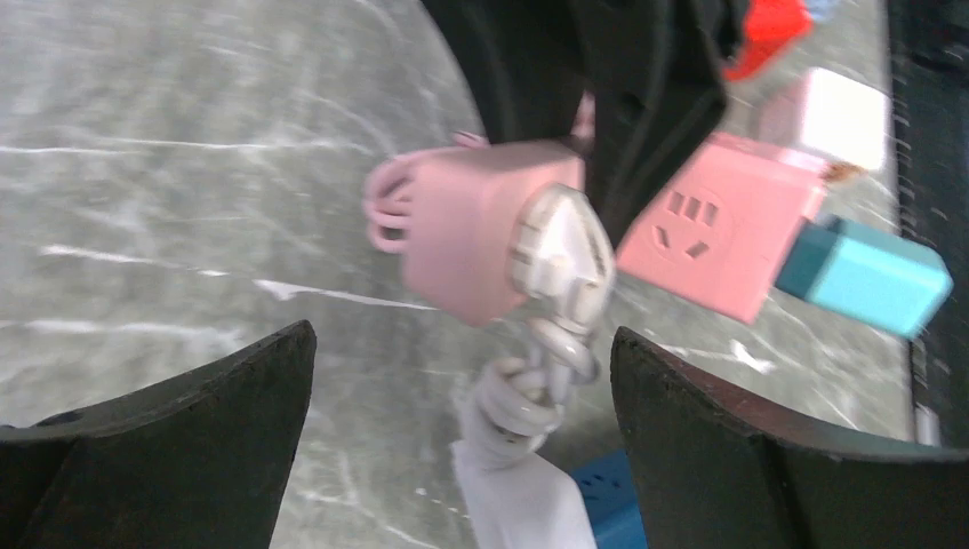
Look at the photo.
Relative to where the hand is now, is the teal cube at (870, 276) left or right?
Right
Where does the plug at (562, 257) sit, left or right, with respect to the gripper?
Right
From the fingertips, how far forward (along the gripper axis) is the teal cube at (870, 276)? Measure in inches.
Approximately 1.0 inches
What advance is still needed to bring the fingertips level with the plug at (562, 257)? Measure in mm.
Approximately 8 millimeters
